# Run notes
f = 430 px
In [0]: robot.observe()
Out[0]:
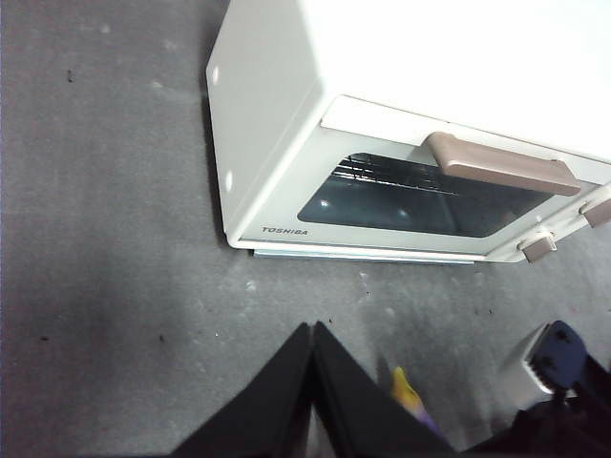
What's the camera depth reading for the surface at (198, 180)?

approx. 16.1in

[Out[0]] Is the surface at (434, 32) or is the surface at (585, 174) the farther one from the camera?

the surface at (585, 174)

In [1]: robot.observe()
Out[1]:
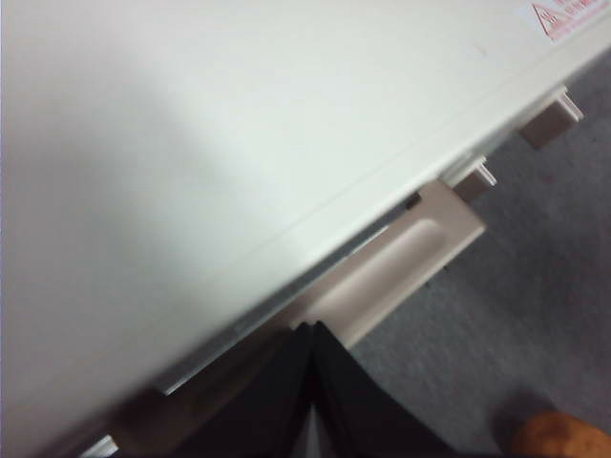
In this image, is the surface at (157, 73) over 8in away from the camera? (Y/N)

N

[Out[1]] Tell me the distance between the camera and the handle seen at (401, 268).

approx. 5.7in

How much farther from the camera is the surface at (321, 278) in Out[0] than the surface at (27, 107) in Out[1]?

11.7in

